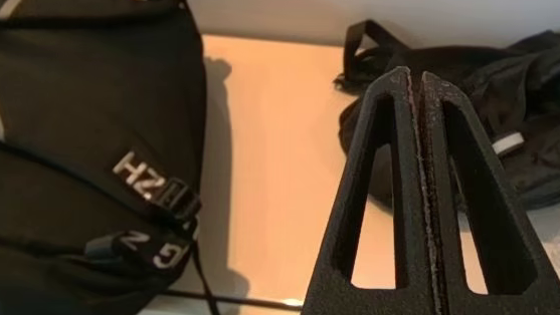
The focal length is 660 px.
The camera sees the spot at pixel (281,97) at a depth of 0.788 m.
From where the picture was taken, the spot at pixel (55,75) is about 0.560 m away.
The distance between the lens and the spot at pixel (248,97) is 0.792 m.
